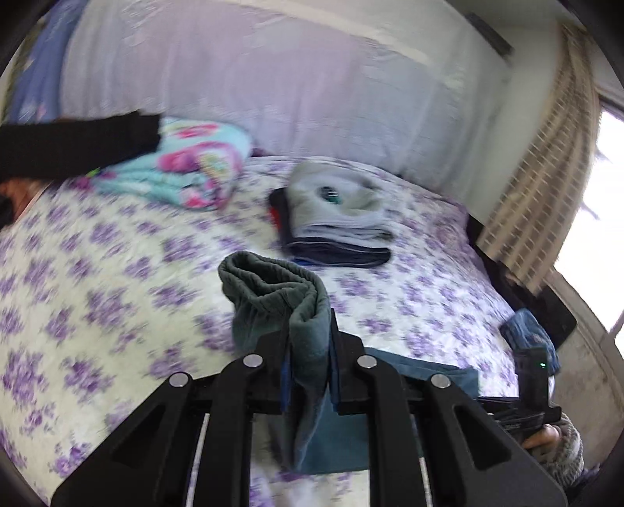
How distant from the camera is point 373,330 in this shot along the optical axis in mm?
349

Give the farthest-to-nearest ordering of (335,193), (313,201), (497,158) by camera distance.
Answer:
(497,158), (335,193), (313,201)

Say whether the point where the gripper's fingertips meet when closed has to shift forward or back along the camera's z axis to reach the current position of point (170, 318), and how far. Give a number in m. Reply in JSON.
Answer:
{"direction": "forward", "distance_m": 0.104}

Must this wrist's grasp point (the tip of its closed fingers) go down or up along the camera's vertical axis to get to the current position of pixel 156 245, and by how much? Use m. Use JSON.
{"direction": "up", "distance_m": 0.051}

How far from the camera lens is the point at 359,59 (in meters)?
0.641

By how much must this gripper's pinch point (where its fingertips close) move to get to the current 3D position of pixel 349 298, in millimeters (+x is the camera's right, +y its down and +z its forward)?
(70, 37, 274)

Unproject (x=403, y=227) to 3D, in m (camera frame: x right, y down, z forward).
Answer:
(0.341, -0.106, 0.815)

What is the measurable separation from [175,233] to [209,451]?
38.4cm

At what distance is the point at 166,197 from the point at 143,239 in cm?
14.1

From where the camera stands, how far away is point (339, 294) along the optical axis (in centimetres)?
40.5

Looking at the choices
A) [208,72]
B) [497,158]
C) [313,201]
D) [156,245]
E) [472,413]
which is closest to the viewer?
[472,413]

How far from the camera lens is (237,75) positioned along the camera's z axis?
60.7cm

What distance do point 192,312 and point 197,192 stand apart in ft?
0.918

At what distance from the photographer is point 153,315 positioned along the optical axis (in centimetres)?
22.7

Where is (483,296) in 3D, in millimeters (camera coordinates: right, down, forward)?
(544, 127, 597)

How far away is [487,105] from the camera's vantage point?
2.561 feet

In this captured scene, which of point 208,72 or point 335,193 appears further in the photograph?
point 208,72

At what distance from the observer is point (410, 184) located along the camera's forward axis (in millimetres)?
913

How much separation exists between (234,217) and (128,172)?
0.894ft

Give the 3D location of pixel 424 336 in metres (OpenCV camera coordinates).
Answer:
(0.200, 0.139, 0.366)

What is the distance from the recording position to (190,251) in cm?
33.3

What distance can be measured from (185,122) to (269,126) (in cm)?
29.8

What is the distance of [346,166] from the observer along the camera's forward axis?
0.818 metres

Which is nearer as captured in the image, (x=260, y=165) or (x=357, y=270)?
(x=357, y=270)

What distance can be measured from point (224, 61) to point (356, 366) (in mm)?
893

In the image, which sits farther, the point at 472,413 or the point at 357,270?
the point at 357,270

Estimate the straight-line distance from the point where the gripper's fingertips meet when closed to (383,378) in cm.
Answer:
6.7
